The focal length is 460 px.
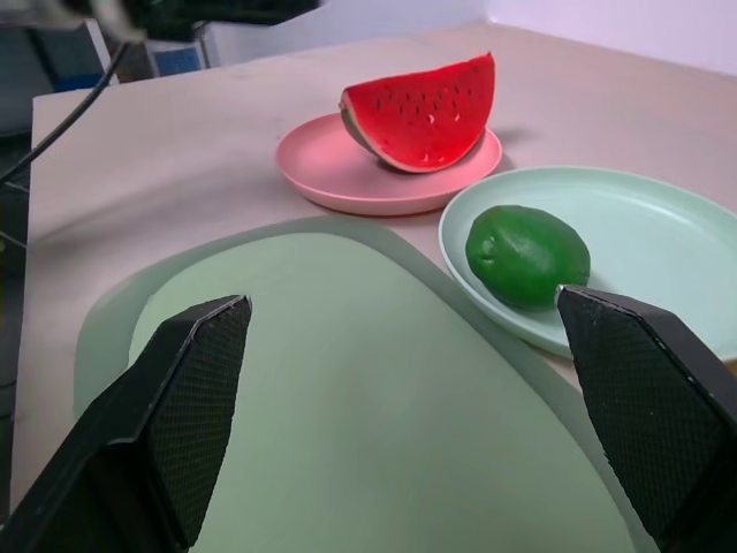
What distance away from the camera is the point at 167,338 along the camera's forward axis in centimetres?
7.2

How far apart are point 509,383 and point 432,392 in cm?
3.7

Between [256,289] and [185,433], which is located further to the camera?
[256,289]

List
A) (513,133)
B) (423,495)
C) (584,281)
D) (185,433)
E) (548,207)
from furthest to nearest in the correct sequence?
(513,133) > (548,207) > (584,281) > (423,495) > (185,433)

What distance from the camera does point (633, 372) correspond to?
0.074m

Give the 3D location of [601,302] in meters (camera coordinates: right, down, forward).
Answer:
(0.045, 0.005, 0.085)

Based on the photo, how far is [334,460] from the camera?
19.0 cm

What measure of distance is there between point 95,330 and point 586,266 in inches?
10.67

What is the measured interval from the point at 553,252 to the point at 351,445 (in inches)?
5.21

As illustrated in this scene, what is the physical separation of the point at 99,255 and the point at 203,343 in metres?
0.294

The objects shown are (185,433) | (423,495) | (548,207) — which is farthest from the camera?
(548,207)

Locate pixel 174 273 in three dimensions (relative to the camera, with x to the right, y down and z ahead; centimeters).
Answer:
(-11.9, -0.1, 29.2)

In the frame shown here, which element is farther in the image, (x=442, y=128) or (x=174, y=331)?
(x=442, y=128)

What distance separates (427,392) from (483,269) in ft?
0.231

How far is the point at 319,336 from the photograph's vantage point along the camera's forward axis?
0.245 metres

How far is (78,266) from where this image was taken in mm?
312

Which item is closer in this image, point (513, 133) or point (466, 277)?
point (466, 277)

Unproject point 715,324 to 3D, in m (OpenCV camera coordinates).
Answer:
(0.186, 0.026, 0.235)

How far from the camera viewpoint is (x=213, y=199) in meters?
0.370

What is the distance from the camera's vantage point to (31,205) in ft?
1.268

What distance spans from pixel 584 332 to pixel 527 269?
0.452 ft

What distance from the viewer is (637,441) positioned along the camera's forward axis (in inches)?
2.86

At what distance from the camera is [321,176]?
1.250 ft
